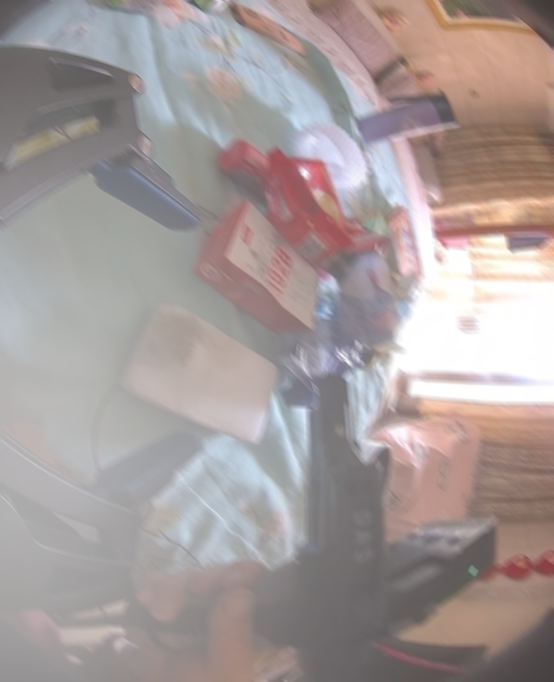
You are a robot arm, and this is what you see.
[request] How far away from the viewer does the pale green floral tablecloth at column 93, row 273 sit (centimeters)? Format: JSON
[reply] {"result_cm": 10.9}
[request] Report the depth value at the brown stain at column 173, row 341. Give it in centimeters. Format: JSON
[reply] {"result_cm": 11.7}
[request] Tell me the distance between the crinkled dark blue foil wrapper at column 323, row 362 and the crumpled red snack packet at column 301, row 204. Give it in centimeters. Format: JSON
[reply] {"result_cm": 10.3}
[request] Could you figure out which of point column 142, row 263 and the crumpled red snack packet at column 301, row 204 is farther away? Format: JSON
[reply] {"result": "crumpled red snack packet at column 301, row 204"}
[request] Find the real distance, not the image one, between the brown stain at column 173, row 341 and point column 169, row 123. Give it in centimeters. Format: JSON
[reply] {"result_cm": 15.1}
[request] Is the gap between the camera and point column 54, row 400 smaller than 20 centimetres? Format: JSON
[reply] {"result": true}
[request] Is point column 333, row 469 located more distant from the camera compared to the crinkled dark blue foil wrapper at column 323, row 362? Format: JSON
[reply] {"result": false}
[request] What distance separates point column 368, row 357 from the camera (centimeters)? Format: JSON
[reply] {"result_cm": 21.8}
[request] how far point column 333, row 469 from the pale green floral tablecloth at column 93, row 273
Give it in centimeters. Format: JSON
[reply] {"result_cm": 15.3}
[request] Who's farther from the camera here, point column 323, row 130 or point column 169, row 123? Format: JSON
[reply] {"result": "point column 323, row 130"}
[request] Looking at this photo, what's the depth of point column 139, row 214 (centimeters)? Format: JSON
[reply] {"result_cm": 12.5}
